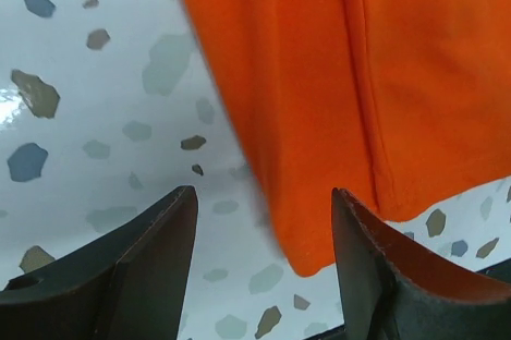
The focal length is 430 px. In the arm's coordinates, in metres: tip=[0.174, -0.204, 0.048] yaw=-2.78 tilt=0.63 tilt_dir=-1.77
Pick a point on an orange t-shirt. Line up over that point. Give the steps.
Orange t-shirt: at (374, 1)
Going straight down, the gripper lands at: (232, 155)
Offset right in the image ≈ 0.060 m
Offset up in the image ≈ 0.064 m
Image right, in the arm's axes = (cos(yaw), sin(yaw)) = (cos(-2.78), sin(-2.78)) = (-0.935, -0.354)
Image up, in the arm's axes = (-sin(yaw), cos(yaw)) = (0.354, -0.935)
Move = offset right × image right + offset up × image up = 0.060 × (-0.935, -0.354) + 0.064 × (0.354, -0.935) = (-0.033, -0.081) m
Goal = tip + move = (0.174, -0.204) + (-0.033, -0.081) = (0.141, -0.285) m
Length of the move = √((-0.033)² + (-0.081)²) = 0.087 m
Lined up to begin with (within 0.02 m)? 0.087 ≥ 0.02, so no
